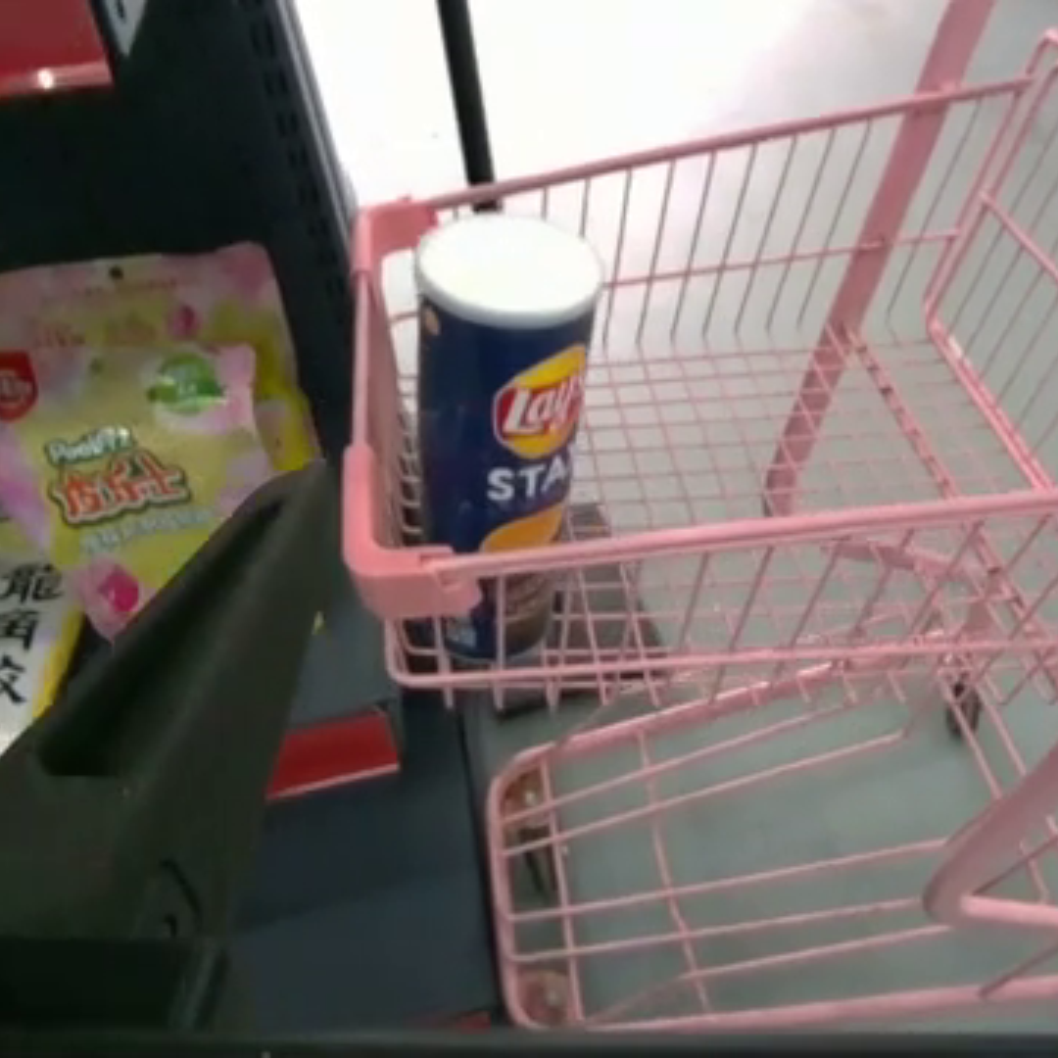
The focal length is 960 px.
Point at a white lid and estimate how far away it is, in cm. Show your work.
Position in the image: (509, 268)
Opposite edges: (418, 270), (601, 270)
Size in pixels = 601 - 418 = 183 px
Physical size ≈ 6.5 cm
Distance = focal length × physical size / size in pixels = 960 × 6.5 / 183 = 34.1 cm
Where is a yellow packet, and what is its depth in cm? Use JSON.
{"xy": [107, 442], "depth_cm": 51.5}
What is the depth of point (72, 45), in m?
0.28
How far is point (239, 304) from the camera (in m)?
0.58
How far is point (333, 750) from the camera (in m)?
0.58
